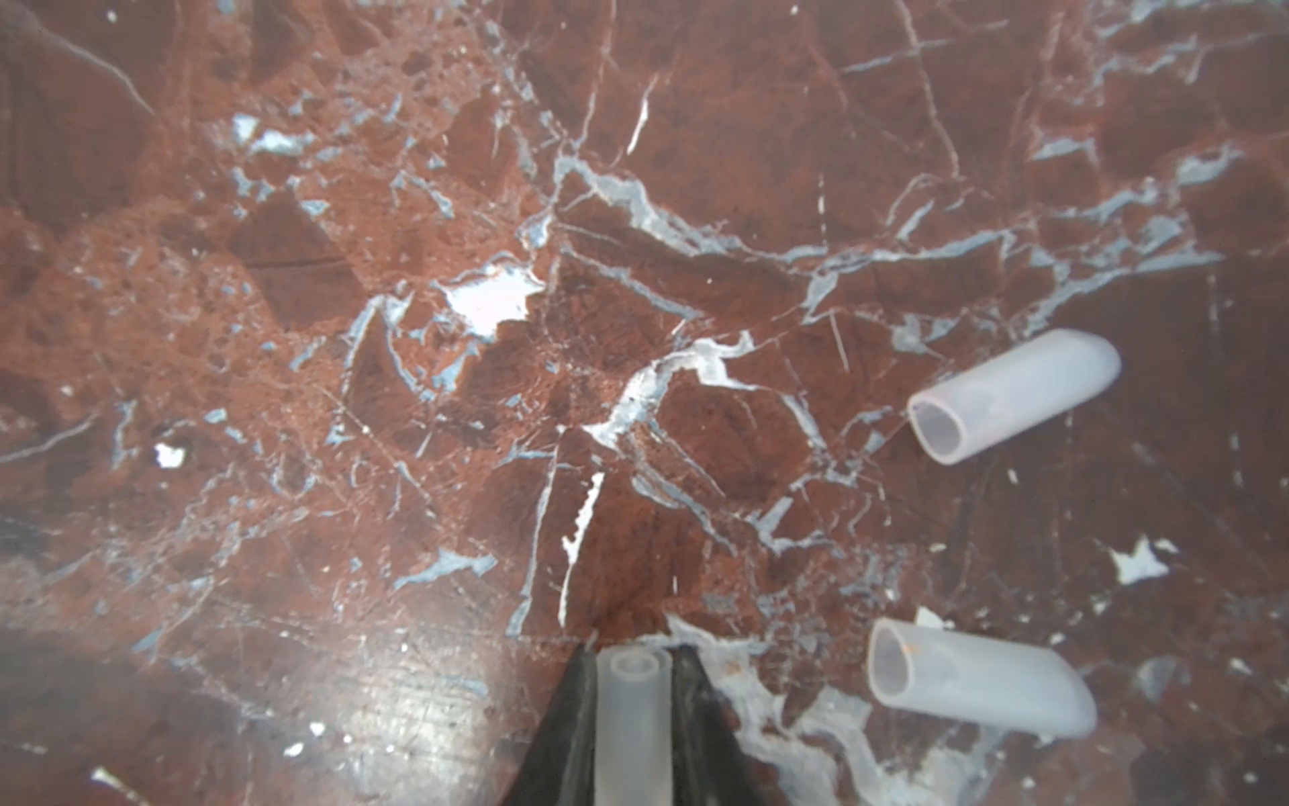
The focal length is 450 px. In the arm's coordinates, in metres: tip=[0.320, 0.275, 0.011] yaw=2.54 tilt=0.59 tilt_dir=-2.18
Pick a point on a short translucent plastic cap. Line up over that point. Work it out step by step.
Short translucent plastic cap: pixel (633, 726)
Where the gripper would land: (632, 664)
Gap right in the image: about 0.000 m
Gap up in the image: about -0.010 m
Image right, in the arm's axes = (cos(yaw), sin(yaw)) = (cos(2.54), sin(2.54)) = (-0.824, 0.566)
Image up, in the arm's axes = (-sin(yaw), cos(yaw)) = (-0.566, -0.824)
Move = gap right * image right + gap up * image up = 0.000 * (-0.824, 0.566) + (-0.010) * (-0.566, -0.824) = (0.006, 0.008) m
Goal = tip + move = (0.320, 0.275) + (0.006, 0.008) = (0.326, 0.283) m
Distance to move = sqrt(0.006^2 + 0.008^2) = 0.010 m
Lined up to begin with (within 0.02 m)? 0.010 < 0.02, so yes
